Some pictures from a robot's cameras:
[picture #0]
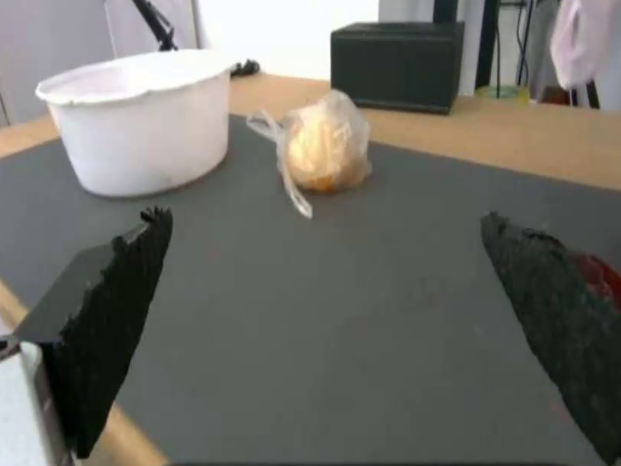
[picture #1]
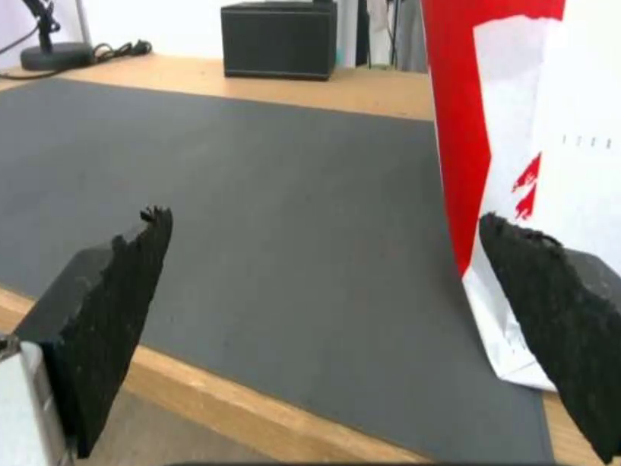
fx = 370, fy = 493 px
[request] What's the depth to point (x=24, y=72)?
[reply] Approx. 76.2 cm
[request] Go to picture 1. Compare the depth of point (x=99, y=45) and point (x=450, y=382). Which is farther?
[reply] Point (x=99, y=45)
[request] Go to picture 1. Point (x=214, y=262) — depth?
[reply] Approx. 29.9 cm
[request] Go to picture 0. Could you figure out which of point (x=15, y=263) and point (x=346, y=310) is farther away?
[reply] Point (x=15, y=263)
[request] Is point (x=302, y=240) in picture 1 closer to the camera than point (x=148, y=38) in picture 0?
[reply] Yep
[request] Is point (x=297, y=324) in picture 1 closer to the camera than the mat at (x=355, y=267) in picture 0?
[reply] Yep
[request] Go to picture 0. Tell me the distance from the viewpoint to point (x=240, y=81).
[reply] Approx. 88.1 cm
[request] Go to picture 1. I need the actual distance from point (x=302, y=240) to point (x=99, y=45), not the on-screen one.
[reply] Approx. 94.7 cm
